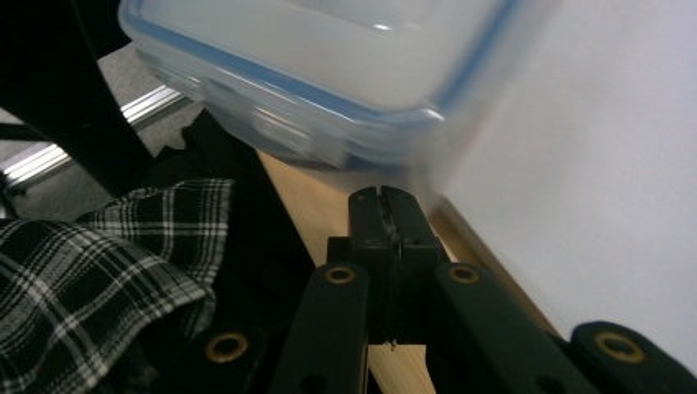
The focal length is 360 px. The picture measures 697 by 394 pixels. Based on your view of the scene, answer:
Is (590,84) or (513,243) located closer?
(513,243)

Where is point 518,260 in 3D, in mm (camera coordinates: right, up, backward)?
(62, -23, -129)

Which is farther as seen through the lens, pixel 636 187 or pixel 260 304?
pixel 260 304

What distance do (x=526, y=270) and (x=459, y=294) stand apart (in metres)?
0.08

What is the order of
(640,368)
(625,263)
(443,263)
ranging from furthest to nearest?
1. (625,263)
2. (443,263)
3. (640,368)

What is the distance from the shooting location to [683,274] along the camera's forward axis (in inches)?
4.62

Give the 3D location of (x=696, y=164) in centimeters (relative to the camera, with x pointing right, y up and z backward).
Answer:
(12.8, 1.2, -13.1)

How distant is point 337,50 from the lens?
172mm

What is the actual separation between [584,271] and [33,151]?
140.2 cm

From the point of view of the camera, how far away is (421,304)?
0.08 m

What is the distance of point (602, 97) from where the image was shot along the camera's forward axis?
0.15 meters

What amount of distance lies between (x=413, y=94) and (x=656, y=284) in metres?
0.11

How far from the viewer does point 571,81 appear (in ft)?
0.51

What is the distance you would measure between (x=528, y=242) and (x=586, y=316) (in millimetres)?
29

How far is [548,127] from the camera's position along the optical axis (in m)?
0.15

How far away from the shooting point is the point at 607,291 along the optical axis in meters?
0.12

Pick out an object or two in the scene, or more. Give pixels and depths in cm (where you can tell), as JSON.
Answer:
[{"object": "box", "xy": [329, 68], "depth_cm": 17.0}, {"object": "plaid sleeve", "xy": [106, 271]}]

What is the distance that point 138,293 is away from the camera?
0.21m
